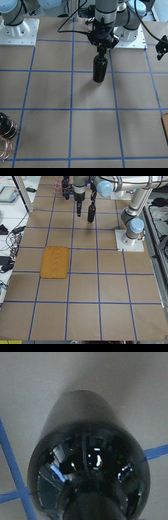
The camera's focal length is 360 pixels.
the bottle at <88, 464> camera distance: 201 millimeters.
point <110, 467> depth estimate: 204 millimeters.
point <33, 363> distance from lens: 368 millimeters.
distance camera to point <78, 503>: 173 millimeters.
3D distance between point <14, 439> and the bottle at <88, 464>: 203 millimeters.
